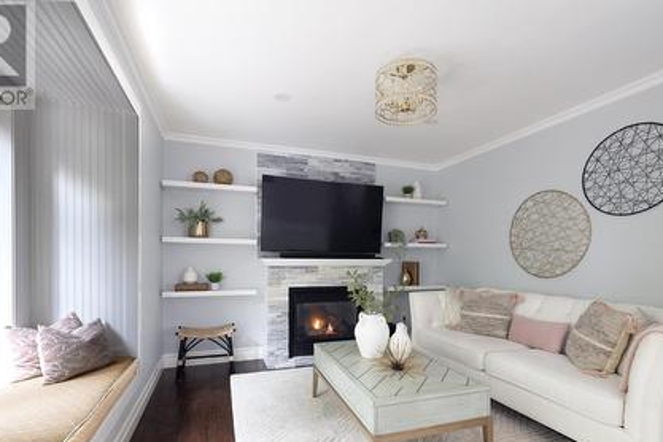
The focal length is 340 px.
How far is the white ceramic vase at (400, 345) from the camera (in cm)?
216.2
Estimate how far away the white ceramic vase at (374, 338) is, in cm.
233.2
